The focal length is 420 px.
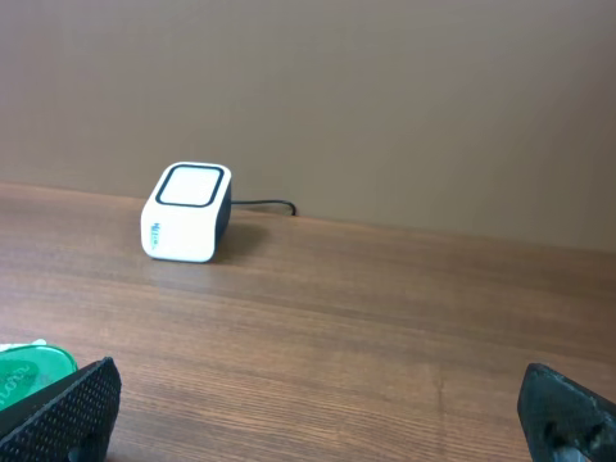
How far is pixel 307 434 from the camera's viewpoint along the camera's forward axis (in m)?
0.299

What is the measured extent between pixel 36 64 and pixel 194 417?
0.585 metres

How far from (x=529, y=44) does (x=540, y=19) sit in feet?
0.093

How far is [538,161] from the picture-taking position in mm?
557

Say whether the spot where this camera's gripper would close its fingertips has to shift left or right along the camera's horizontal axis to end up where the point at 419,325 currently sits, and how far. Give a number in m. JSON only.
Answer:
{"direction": "right", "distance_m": 0.111}

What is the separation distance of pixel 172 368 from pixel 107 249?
0.244 meters

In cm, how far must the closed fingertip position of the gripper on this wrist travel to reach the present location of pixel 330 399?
25.6

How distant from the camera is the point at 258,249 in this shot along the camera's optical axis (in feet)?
1.803

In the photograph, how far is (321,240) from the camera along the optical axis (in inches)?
22.92

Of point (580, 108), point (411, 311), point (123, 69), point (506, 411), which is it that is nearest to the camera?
point (506, 411)

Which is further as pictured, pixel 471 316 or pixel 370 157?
pixel 370 157

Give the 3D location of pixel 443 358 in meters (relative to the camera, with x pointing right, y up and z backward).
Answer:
(0.124, -0.117, -0.378)

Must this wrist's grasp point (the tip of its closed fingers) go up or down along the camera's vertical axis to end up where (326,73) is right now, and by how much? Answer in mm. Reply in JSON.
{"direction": "up", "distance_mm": 245}

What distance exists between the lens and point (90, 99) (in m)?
0.628

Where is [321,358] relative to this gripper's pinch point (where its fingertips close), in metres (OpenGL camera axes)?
(0.010, -0.080, -0.277)

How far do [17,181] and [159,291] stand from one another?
17.71 inches

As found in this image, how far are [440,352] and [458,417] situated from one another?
0.075 metres

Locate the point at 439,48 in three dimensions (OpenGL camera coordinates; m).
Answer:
(0.167, 0.231, -0.519)

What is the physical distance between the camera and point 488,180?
58.0 centimetres

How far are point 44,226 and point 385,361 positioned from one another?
492 millimetres

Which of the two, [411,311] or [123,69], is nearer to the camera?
[411,311]

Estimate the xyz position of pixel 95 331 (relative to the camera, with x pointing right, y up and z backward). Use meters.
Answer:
(-0.196, -0.093, -0.388)

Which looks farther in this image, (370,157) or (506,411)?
(370,157)

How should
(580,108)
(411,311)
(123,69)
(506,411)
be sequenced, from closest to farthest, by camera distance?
1. (506,411)
2. (411,311)
3. (580,108)
4. (123,69)

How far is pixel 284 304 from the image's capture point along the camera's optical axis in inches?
17.42

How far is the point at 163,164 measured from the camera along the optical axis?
0.655 meters

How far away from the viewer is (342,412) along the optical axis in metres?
0.319
